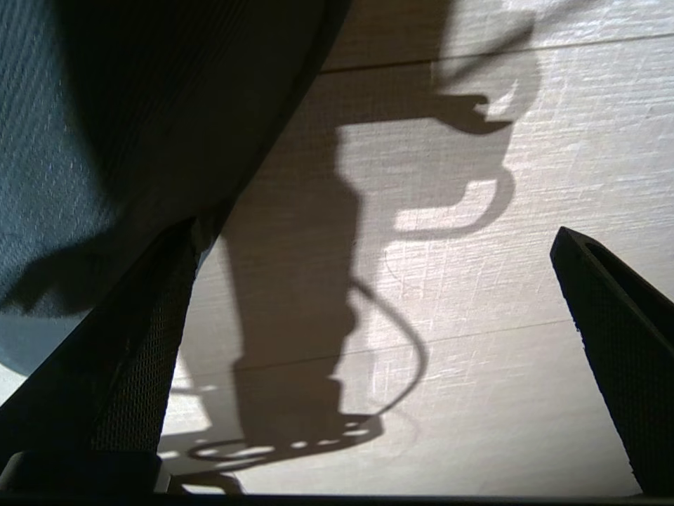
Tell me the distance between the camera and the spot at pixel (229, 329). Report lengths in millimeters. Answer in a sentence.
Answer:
I'd say 256 mm.
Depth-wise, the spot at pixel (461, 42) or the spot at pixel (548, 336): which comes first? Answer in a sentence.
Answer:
It's the spot at pixel (461, 42).
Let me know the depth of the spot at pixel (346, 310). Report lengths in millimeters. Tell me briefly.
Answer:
About 265 mm.
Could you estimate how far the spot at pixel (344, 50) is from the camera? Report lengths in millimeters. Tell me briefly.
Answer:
Depth: 147 mm.
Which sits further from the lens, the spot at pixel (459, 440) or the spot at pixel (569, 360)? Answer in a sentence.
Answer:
My answer is the spot at pixel (459, 440).
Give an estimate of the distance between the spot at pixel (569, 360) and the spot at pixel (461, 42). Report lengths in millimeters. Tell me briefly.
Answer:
About 325 mm apart.
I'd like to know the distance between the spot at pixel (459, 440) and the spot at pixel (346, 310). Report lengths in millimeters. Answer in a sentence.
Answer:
My estimate is 312 mm.
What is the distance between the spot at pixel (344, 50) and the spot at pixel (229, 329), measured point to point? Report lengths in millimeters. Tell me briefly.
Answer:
Best guess: 167 mm.
